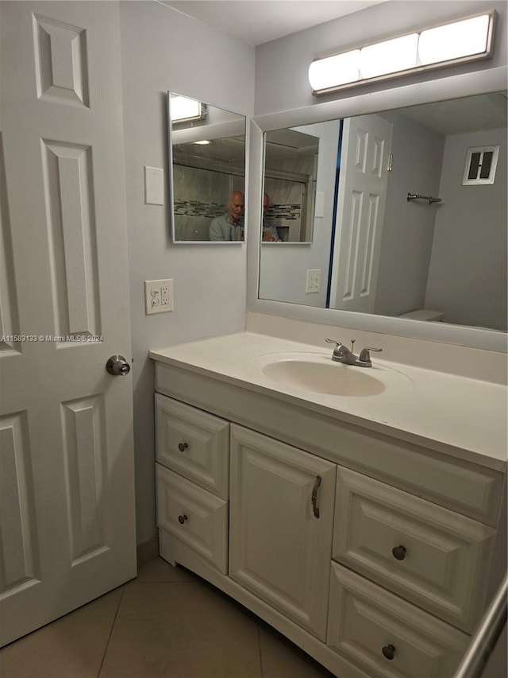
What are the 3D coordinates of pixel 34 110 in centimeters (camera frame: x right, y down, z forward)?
(-57, -60, 115)

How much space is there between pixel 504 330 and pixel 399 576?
747mm

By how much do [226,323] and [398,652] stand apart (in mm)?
1248

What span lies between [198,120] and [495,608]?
1.62 meters

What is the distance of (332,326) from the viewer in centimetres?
167

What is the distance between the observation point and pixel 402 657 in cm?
109

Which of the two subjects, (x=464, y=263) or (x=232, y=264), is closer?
(x=464, y=263)

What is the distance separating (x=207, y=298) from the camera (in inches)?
70.0

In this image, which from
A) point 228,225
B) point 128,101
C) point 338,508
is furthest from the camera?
point 228,225

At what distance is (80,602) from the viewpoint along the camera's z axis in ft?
4.99

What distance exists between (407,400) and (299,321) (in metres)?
0.67

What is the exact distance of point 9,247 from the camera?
3.82 ft

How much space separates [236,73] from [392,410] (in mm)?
1400

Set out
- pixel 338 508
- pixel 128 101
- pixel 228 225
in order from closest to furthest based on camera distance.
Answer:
pixel 338 508 → pixel 128 101 → pixel 228 225

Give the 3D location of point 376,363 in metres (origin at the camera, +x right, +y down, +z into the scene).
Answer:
(0.43, 0.09, 1.53)

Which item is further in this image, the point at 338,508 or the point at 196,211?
the point at 196,211

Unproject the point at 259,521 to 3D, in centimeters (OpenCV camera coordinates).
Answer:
(2, 57, 137)

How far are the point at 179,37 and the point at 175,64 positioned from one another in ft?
0.29

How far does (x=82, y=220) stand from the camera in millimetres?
1292

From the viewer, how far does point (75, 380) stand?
1.37 metres

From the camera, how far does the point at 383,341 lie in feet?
5.06

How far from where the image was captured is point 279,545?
133 cm

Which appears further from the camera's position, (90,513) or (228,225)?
(228,225)
